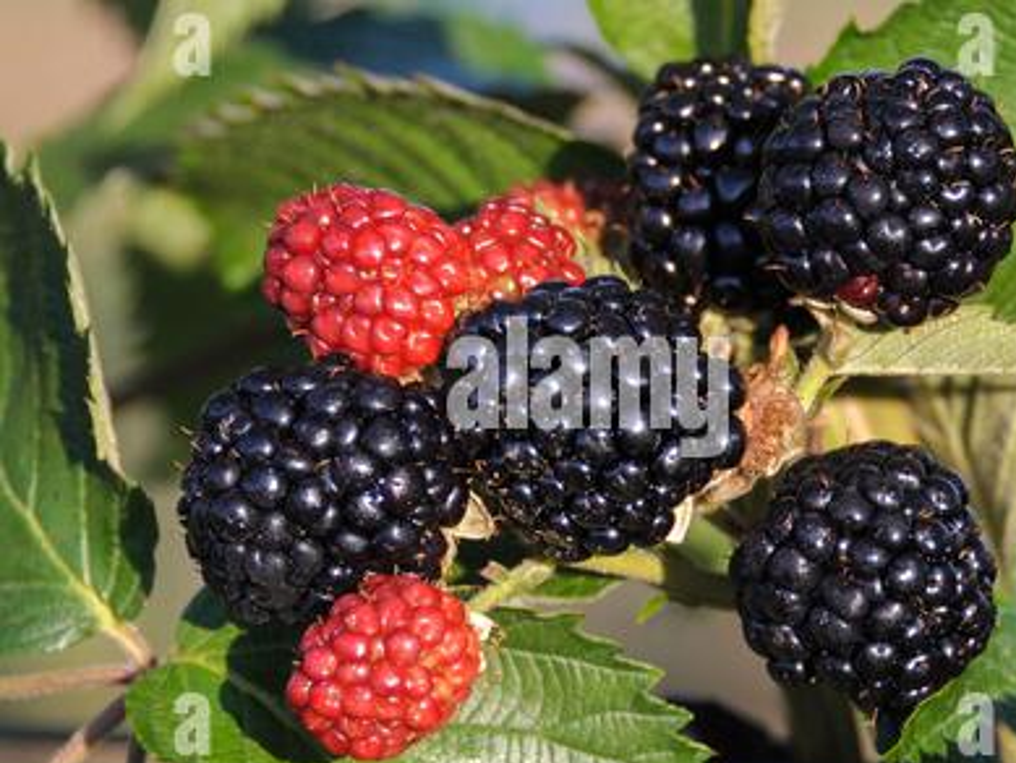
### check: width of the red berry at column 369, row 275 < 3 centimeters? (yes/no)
Yes

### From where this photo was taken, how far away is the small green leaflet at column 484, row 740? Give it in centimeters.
Approximately 25.2 centimeters

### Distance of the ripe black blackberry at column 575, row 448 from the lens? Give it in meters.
Approximately 0.229 meters

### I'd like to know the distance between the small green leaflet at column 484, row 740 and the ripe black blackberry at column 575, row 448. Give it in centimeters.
Approximately 3.4 centimeters

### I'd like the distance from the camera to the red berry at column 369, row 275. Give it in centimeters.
Approximately 23.6 centimeters

